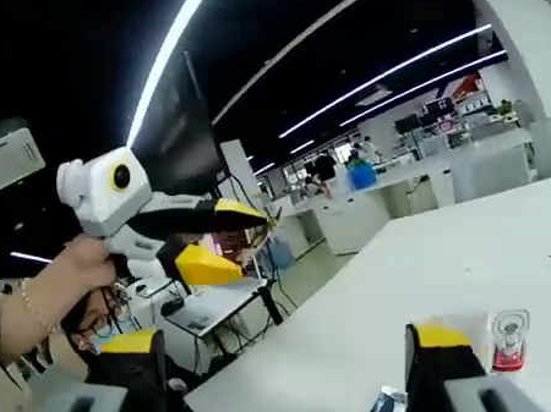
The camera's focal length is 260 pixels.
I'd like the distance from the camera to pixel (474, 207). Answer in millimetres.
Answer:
794 millimetres
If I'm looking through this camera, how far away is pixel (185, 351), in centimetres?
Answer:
147.7 centimetres
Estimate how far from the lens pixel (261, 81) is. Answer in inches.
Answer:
132.7 inches
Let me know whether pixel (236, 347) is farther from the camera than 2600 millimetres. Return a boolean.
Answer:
False
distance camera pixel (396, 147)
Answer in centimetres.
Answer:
497.9 centimetres
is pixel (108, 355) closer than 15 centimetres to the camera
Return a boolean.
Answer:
True
